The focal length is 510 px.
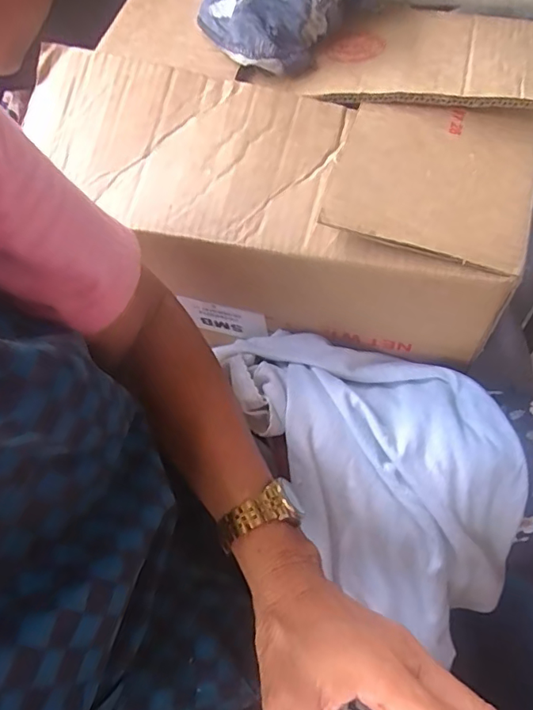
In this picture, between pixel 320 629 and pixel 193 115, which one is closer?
pixel 320 629

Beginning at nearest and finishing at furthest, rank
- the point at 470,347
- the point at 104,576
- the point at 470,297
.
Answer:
the point at 104,576
the point at 470,297
the point at 470,347

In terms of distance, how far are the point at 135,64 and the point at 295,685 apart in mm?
418

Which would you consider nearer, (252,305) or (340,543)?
(340,543)

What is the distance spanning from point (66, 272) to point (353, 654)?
0.212 m

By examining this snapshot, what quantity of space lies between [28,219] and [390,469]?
25.6cm

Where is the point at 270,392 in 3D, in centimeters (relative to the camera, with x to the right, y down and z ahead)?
(0.4, 2.9, 37.0)

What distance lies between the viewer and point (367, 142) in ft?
1.150

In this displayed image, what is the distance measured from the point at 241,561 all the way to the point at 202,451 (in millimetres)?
66

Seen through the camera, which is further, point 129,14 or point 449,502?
point 129,14

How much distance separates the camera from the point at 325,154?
0.365 m

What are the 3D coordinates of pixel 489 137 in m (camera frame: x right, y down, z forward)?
(0.157, -0.152, 0.353)

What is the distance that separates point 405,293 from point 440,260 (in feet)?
0.111

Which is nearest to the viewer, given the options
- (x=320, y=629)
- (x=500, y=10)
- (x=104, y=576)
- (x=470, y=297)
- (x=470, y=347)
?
(x=104, y=576)

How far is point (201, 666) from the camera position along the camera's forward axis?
0.280 meters

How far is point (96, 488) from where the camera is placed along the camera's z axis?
0.224 meters

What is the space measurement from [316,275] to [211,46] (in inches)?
9.05

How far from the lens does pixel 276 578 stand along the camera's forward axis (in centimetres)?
25.5

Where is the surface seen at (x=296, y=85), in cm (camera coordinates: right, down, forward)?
(2.4, -20.2, 39.0)

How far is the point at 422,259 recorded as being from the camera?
0.313 m

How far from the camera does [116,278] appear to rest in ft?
0.871

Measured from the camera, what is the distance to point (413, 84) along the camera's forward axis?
0.370 meters

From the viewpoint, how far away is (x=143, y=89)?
15.44 inches
